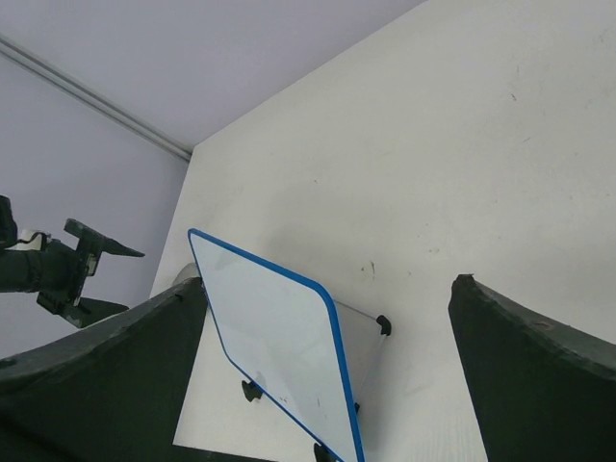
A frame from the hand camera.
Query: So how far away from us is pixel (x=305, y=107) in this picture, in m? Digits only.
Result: 0.805
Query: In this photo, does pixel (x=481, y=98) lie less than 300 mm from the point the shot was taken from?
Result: nope
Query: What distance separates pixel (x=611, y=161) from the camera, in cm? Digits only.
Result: 36.8
